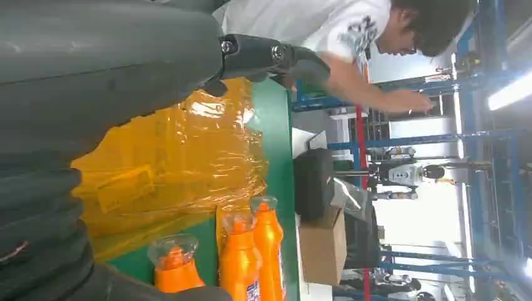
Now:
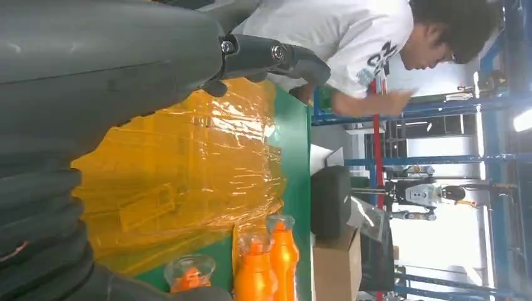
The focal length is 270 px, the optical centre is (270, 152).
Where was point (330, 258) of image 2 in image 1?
[316, 236]
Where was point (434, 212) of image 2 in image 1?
[416, 191]
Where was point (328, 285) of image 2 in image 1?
[314, 262]
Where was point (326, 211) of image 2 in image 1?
[310, 192]
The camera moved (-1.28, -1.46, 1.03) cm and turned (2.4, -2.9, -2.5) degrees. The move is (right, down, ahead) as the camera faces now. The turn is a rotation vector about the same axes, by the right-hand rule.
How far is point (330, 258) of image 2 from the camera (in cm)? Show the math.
Same point in image 1: (316, 236)
Lens distortion: small
With the camera's turn undone = (316, 236) rotated by (-2.4, 2.9, 2.5) degrees = (327, 252)
Parallax in y = 252 - 258 = -6 px, too small to triangulate
Depth ≈ 89.4 cm
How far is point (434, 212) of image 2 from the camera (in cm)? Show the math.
Same point in image 1: (416, 191)
Lens distortion: small
With the camera's turn undone = (416, 191) rotated by (-2.4, 2.9, 2.5) degrees = (433, 211)
Parallax in x = 433 - 434 = -1 px, too small to triangulate
Depth ≈ 308.1 cm
